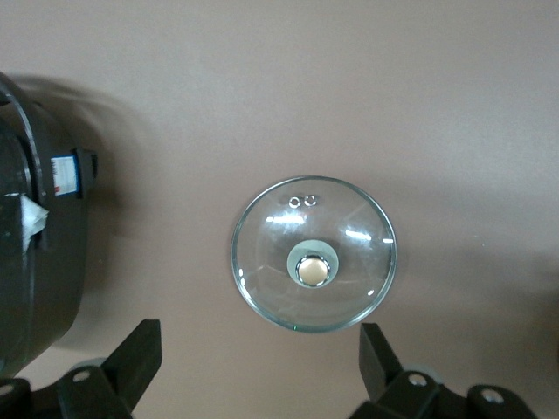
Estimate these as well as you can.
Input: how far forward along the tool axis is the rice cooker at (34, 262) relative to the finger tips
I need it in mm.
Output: About 196 millimeters
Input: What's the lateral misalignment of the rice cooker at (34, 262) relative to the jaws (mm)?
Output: Left 257 millimeters
